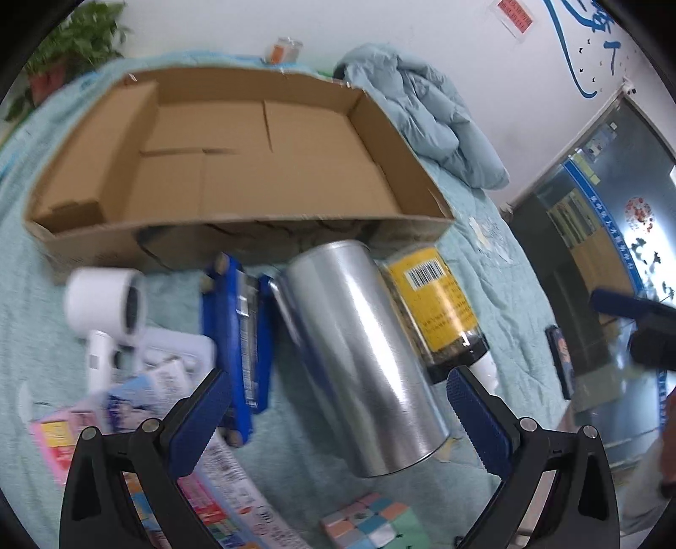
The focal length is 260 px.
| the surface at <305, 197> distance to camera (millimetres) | 311 |
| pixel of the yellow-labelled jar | <439, 308> |
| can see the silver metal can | Yes. |
